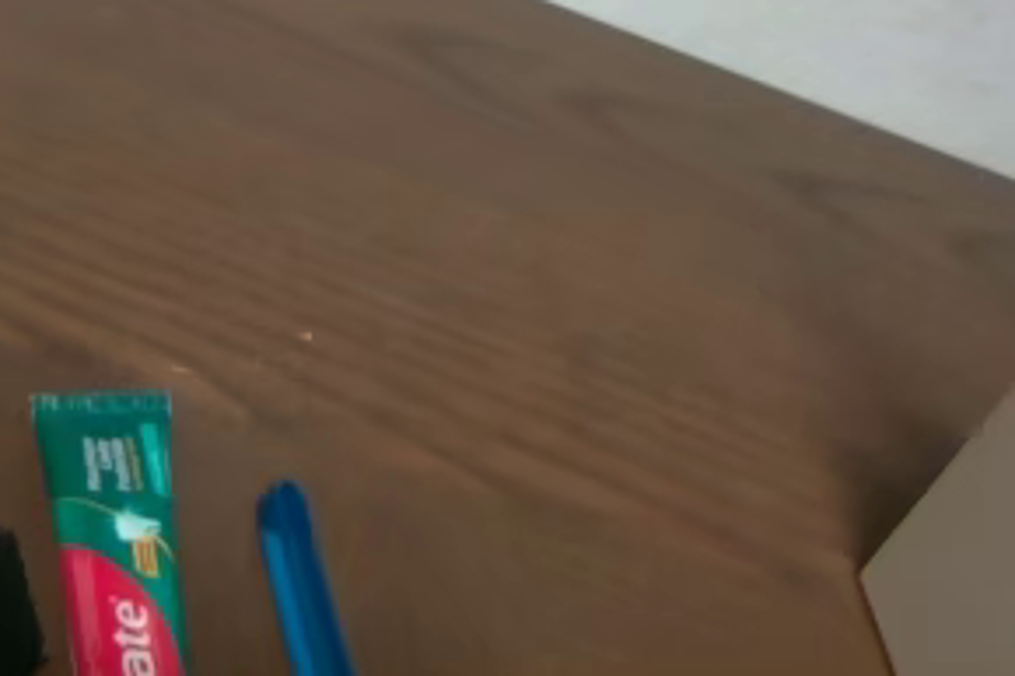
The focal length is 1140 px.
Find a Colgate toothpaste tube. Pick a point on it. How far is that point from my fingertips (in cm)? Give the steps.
Where the fingertips would meet: at (533, 578), depth ≈ 9.5 cm
Colgate toothpaste tube: at (103, 432), depth ≈ 28.3 cm
Ahead = object depth - fingertip depth = 28.3 - 9.5 = 18.8 cm
Right of the fingertips ≈ -11.0 cm
Down from the fingertips ≈ 3.0 cm
Distance = √(ahead² + right² + down²) = √(18.8² + (-11.0)² + 3.0²) = 22.0 cm
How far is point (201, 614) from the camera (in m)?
0.265
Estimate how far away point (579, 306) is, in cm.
41.5
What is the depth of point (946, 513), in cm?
32.9
